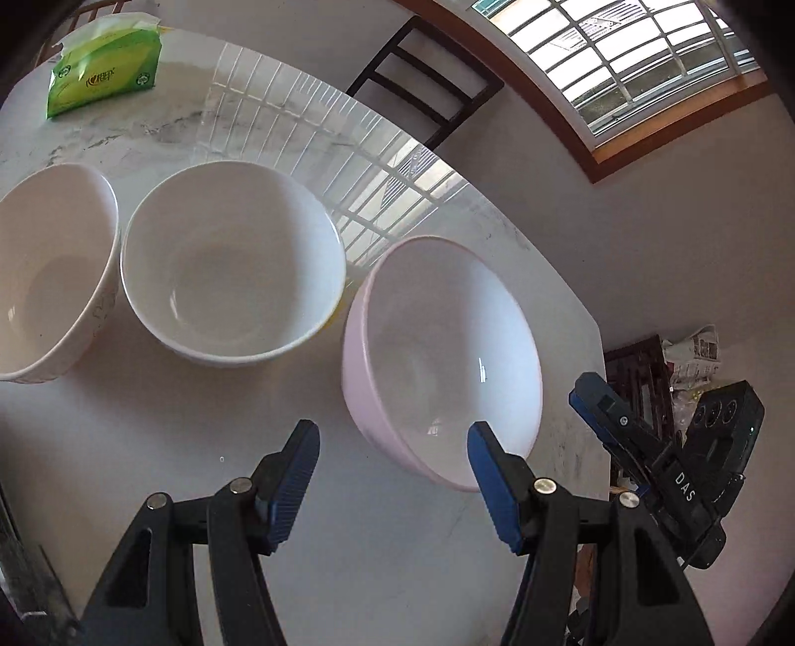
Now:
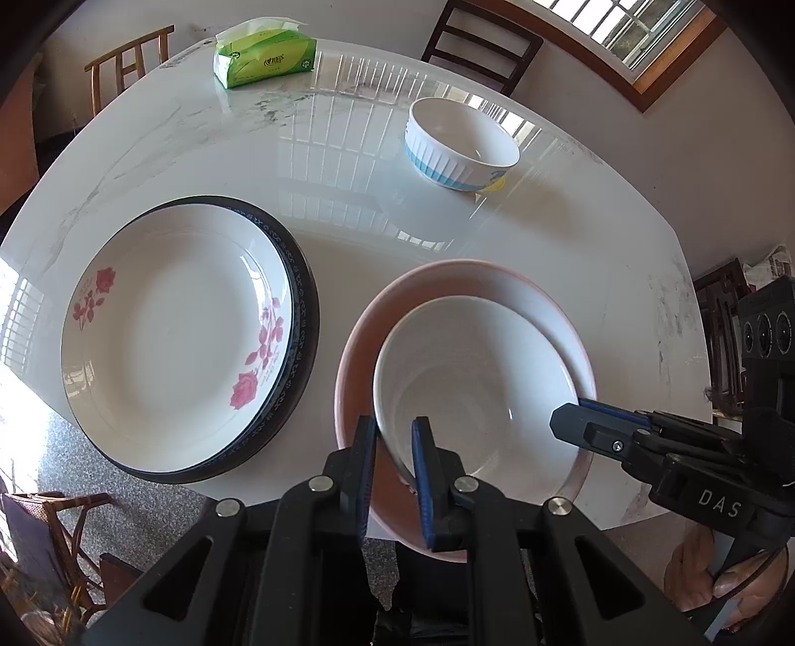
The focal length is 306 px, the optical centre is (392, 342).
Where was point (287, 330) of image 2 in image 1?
out of view
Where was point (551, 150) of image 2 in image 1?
[458, 235]
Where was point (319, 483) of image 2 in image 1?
on the gripper
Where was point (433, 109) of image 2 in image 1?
[215, 185]
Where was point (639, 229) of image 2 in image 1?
[556, 345]
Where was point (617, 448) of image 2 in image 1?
on the gripper
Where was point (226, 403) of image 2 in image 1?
out of view
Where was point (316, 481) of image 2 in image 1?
on the gripper
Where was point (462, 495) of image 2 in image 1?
on the gripper
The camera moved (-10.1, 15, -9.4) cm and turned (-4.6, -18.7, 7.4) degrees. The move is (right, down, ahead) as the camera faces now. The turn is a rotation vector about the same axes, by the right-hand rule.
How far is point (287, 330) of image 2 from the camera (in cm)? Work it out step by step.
In image 1: out of view, so can't triangulate
Depth by eye ≈ 15.3 cm
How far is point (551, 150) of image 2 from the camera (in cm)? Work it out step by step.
In image 1: (458, 235)
Lens distortion: too large to triangulate
Depth by eye ≈ 38.0 cm
